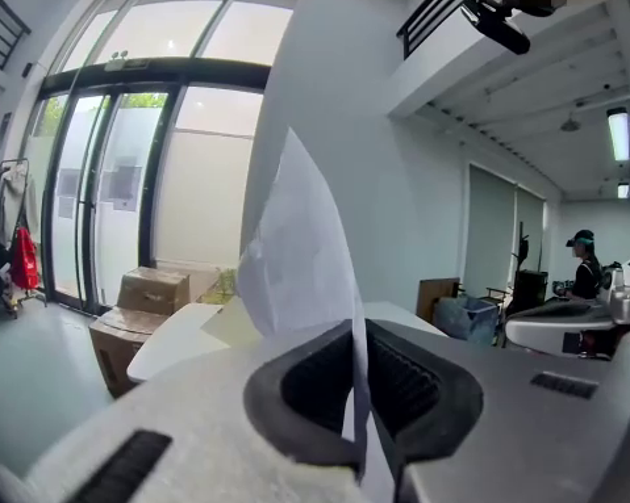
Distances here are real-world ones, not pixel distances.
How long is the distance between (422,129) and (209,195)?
7.496 ft

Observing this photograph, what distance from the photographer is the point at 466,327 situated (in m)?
1.513

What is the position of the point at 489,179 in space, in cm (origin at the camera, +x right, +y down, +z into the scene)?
(270.6, -108.6, 222.1)

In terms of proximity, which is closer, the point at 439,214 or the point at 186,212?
the point at 186,212

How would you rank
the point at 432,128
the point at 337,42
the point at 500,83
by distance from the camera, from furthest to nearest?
the point at 432,128
the point at 337,42
the point at 500,83

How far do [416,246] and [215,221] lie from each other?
6.394 feet

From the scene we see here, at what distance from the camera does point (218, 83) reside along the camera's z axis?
1518 mm

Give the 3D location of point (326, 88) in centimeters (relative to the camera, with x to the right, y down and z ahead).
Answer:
(4.9, -148.2, 146.7)

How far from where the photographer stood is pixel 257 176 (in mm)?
1479

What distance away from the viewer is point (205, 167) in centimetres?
165.5

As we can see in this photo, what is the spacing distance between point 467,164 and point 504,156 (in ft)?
3.045

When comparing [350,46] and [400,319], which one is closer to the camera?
[400,319]

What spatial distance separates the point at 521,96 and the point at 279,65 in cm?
240.1

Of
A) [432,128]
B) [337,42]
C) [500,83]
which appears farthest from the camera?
[432,128]

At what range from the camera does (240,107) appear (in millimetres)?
1624

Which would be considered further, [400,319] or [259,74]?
[259,74]

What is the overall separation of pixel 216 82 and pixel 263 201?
54.89 inches

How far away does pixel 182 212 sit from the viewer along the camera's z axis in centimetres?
167.2

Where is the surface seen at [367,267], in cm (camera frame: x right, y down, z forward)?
(47.3, 15.1, 176.8)

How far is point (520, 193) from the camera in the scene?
248.3 cm

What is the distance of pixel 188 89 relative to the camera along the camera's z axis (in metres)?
1.499

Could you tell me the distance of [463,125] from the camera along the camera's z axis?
66.24 inches

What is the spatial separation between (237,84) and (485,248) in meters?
3.848
